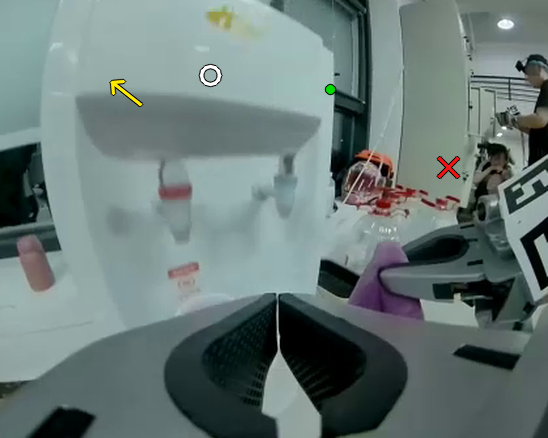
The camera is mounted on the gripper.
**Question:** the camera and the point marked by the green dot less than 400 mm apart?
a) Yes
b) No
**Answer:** a)

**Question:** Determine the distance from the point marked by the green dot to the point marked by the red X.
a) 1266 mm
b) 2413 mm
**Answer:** a)

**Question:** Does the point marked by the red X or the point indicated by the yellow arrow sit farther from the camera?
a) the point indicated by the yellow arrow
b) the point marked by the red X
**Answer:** b)

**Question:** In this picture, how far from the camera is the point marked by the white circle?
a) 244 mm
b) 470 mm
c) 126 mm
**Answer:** c)

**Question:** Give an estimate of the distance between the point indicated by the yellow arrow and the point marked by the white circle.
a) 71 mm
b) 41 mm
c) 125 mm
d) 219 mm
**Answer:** a)

